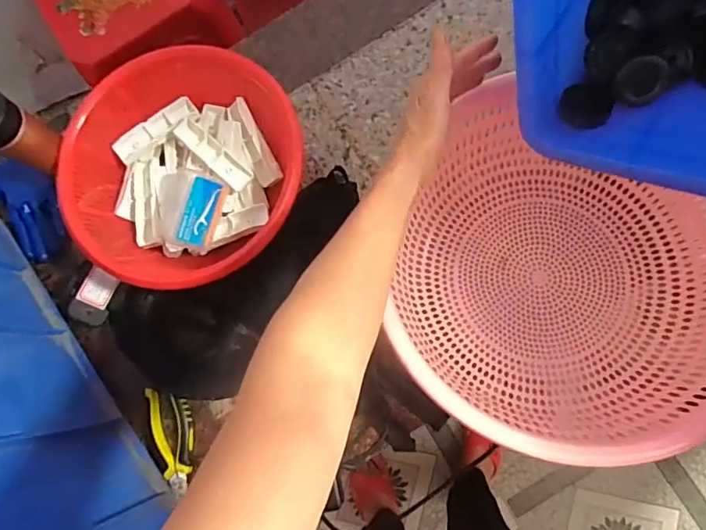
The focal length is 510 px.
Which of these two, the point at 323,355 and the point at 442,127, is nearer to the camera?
the point at 323,355

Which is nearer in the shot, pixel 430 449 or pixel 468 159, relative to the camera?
pixel 468 159

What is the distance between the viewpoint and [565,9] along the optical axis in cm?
44.3

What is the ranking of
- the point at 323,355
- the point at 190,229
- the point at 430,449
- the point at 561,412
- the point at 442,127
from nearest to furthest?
1. the point at 323,355
2. the point at 442,127
3. the point at 561,412
4. the point at 190,229
5. the point at 430,449

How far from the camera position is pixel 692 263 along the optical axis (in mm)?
578

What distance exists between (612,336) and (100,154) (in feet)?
2.184

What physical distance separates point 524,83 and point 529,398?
1.103ft

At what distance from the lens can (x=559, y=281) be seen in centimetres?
63.3

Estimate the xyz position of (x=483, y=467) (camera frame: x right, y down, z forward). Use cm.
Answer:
(29.4, 45.5, 115.1)

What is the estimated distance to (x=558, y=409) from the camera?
21.99 inches

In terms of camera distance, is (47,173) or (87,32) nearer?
(47,173)

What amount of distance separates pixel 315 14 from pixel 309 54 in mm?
63

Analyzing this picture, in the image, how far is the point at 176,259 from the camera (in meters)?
0.654

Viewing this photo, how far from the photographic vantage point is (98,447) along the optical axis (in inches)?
22.36

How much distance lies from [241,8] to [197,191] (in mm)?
1027

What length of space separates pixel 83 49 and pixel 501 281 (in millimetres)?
918

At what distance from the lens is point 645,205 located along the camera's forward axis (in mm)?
614

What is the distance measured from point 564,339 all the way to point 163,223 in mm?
505

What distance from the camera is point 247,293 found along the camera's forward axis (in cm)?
68.2

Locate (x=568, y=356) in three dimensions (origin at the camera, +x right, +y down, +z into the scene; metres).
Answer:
(0.253, 0.107, 0.599)

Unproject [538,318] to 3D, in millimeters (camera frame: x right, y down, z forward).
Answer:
(226, 65, 624)

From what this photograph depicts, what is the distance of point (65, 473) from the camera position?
0.504 m

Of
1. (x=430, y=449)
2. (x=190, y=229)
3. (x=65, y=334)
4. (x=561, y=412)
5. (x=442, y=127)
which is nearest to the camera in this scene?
(x=442, y=127)
